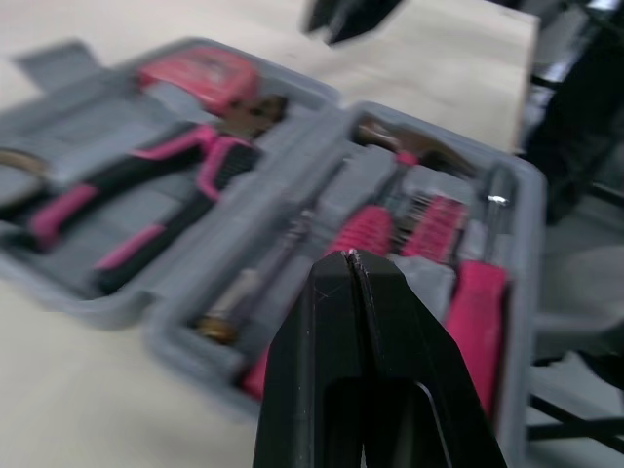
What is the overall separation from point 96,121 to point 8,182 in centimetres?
5.3

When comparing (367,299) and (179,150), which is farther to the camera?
(179,150)

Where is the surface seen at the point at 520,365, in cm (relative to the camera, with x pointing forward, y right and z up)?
(13.4, 7.4, -4.6)

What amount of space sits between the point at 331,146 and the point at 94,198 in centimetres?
11.7

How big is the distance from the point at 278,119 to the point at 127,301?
0.444ft

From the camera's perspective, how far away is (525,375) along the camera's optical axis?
0.131 meters

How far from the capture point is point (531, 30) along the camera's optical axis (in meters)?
0.469

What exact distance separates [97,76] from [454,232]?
0.213m

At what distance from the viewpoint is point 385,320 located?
0.213ft

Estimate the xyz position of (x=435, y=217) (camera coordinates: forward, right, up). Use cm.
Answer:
(18.5, 5.9, 0.8)

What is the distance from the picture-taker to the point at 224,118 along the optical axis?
0.206m

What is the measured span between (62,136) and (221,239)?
101 mm

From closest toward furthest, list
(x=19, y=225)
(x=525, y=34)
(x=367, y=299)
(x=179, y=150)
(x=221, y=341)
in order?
(x=367, y=299) → (x=221, y=341) → (x=19, y=225) → (x=179, y=150) → (x=525, y=34)

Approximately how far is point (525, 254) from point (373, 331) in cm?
14.3

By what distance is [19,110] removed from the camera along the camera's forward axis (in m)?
0.185

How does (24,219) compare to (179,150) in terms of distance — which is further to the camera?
(179,150)

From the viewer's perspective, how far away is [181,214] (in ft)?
0.514

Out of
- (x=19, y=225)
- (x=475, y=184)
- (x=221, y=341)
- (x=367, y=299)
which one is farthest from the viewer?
(x=475, y=184)

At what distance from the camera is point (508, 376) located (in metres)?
0.129

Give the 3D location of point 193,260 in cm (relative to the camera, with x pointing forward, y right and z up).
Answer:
(14.2, -4.4, -1.0)

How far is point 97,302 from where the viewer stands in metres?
0.121

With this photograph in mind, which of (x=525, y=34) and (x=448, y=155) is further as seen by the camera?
(x=525, y=34)

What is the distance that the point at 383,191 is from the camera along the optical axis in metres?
0.192
